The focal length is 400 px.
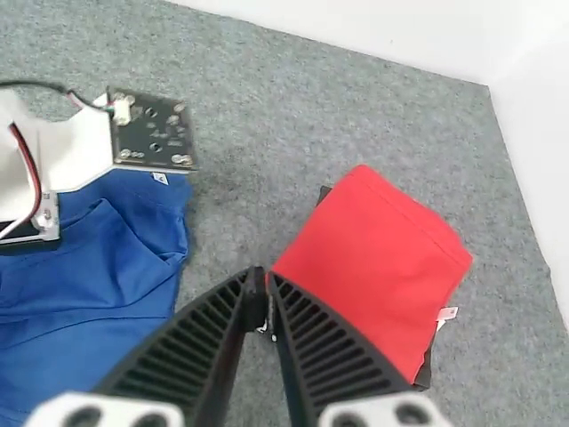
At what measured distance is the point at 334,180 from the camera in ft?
1.45

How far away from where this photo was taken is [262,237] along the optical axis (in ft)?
1.26

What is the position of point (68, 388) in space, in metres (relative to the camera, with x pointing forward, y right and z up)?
(0.287, -0.152, -0.127)

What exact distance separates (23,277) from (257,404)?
0.668ft

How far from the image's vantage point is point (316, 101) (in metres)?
0.48

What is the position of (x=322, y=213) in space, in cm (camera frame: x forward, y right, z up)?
(35.6, 3.6, -0.3)

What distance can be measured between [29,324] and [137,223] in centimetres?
10.6

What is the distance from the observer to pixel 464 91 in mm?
585

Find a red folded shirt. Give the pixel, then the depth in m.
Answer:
(373,258), 0.348 m

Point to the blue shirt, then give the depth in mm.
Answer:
[81,285], 311 mm

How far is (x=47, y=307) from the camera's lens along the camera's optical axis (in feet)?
0.99

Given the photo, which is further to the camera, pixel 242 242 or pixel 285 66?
pixel 285 66

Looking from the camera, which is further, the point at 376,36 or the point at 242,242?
the point at 376,36

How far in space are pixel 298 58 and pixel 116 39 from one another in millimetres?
210

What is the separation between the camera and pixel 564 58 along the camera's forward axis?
500 millimetres

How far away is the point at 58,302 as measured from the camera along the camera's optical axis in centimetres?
30.4

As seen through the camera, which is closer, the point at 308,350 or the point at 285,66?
the point at 308,350

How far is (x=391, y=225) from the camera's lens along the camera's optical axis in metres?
0.37

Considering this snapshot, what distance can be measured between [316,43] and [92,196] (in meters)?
0.35
